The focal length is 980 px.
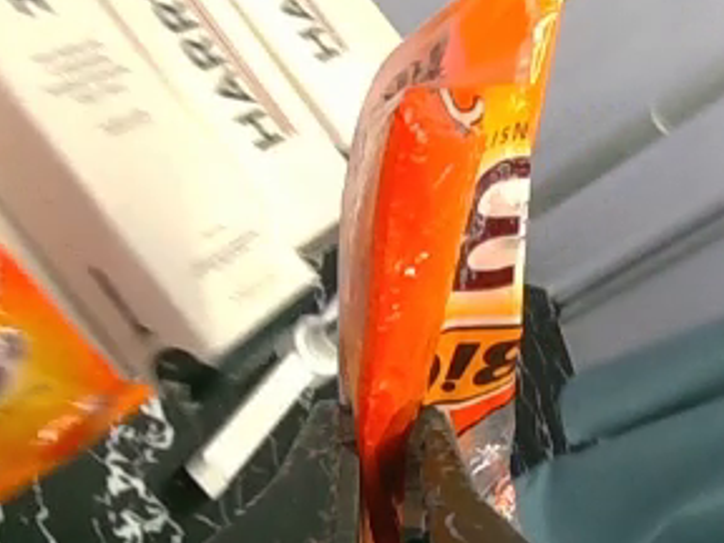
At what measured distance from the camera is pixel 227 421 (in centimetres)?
76.4

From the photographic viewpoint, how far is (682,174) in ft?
3.303

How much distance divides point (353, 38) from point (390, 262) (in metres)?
0.301

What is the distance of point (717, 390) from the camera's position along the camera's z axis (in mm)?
850

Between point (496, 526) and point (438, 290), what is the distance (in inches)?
1.48

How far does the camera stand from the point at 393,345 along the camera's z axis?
125 mm

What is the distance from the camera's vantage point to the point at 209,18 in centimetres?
35.3

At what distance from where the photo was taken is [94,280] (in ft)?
0.941

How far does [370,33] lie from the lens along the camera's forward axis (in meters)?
0.491

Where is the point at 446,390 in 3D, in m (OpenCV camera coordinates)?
(0.012, 0.017, 0.136)

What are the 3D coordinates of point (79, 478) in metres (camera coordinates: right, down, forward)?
(-0.190, 0.140, 0.663)

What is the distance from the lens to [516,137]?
125 millimetres

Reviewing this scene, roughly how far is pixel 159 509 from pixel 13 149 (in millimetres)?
457

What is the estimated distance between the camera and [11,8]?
291 mm

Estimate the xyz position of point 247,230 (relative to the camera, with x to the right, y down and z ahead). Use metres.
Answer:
(-0.035, -0.013, 0.310)

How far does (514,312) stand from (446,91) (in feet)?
0.117

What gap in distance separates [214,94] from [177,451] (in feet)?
1.455
